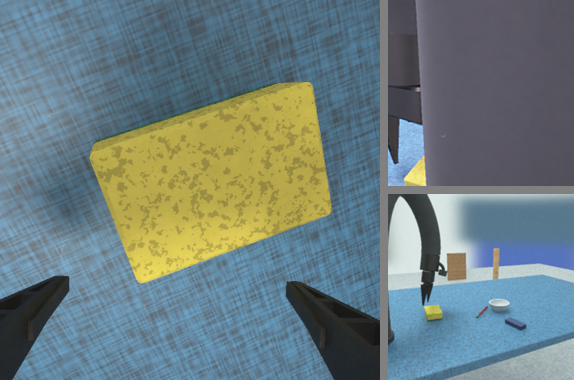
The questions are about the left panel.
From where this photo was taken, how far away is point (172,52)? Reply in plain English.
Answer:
Its depth is about 149 mm.
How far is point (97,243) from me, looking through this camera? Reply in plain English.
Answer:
About 165 mm from the camera.
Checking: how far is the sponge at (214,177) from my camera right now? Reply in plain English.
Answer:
Its depth is about 135 mm.
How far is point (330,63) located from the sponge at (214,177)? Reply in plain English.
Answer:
Somewhere around 85 mm.
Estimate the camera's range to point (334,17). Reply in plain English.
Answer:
160 mm or so.
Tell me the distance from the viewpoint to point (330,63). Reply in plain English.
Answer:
Point (330,63) sits about 166 mm away.
